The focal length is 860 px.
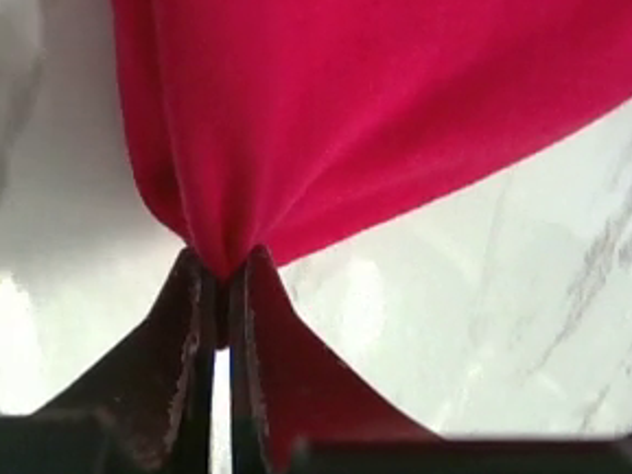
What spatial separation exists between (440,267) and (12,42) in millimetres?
141

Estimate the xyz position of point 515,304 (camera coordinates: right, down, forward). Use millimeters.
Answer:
(60, 20, 273)

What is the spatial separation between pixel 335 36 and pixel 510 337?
0.532ft

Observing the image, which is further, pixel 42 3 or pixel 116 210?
pixel 116 210

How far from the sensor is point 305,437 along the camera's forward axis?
0.238 ft

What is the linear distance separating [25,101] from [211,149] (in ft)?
0.097

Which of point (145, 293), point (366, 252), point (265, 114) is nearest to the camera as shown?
point (265, 114)

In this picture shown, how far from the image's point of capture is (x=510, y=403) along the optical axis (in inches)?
12.35

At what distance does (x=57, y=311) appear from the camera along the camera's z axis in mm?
155

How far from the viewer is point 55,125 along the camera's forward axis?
13.3 centimetres

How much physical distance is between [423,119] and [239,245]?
0.185 feet

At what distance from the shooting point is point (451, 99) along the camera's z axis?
0.579 feet

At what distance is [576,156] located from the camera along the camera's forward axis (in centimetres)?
24.6

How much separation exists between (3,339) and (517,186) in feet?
0.465

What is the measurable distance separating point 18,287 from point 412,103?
0.269 feet

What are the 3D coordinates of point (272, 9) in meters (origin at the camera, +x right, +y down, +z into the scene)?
(-0.007, -0.037, 0.136)

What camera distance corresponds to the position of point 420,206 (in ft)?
0.654

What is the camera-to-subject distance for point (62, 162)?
0.138 meters

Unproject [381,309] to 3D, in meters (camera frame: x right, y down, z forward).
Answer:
(0.016, 0.018, 0.225)

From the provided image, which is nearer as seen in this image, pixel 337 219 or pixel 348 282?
pixel 337 219

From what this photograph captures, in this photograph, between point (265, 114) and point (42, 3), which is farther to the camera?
point (265, 114)

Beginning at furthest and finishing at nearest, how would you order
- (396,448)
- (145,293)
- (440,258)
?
(440,258) > (145,293) > (396,448)

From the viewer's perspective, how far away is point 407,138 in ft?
0.566
